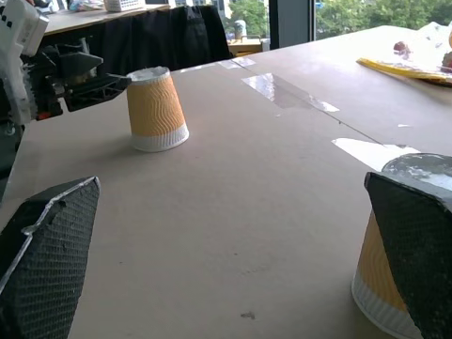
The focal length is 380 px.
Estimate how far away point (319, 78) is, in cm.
58.7
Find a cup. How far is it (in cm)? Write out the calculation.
Location: (158, 124)
Edges: (129, 113), (180, 106)
Apparent size = √((180 - 129)² + (113 - 106)²) = 51 px
Real size ≈ 6.0 cm
Depth = focal length × real size / apparent size = 380 × 6.0 / 51 = 44.7 cm
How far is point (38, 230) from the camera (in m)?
0.068
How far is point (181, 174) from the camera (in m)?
0.396
